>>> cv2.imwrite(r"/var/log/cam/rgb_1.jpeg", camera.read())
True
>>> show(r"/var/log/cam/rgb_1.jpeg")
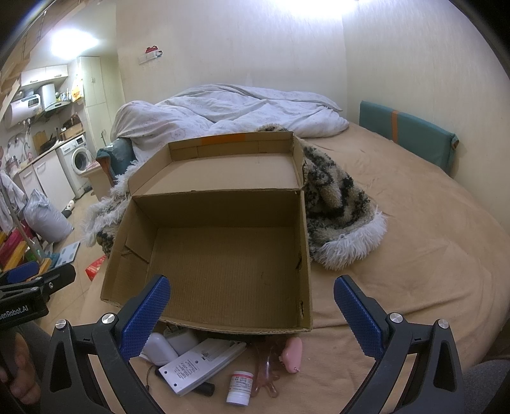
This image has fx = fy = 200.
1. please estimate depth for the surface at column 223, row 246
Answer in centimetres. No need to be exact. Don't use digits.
thirty-four centimetres
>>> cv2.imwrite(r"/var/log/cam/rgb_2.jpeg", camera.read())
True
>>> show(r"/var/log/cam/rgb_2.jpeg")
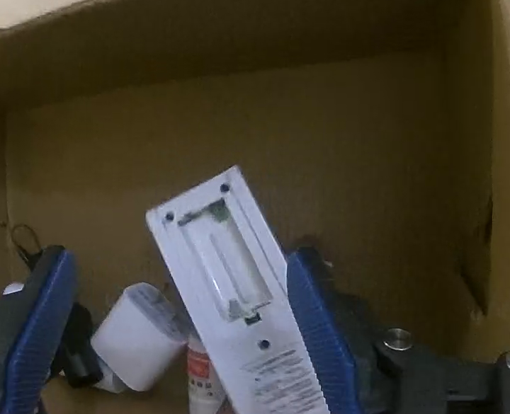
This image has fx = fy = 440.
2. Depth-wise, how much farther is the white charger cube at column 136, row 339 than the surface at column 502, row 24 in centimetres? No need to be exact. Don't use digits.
twelve centimetres
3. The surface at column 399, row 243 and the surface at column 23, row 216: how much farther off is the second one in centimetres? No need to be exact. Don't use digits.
seven centimetres
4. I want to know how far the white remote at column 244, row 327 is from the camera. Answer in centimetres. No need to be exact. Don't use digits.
seventeen centimetres
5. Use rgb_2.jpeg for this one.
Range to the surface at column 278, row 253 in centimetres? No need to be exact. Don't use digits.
seventeen centimetres
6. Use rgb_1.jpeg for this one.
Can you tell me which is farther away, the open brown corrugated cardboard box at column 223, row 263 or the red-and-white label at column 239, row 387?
the open brown corrugated cardboard box
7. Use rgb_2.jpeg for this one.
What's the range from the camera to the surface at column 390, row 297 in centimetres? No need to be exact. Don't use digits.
nineteen centimetres
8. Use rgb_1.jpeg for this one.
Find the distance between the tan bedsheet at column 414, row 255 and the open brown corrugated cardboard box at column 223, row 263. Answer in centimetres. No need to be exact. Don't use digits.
thirty-nine centimetres
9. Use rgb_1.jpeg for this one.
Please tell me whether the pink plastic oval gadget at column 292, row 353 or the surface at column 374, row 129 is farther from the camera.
the surface at column 374, row 129
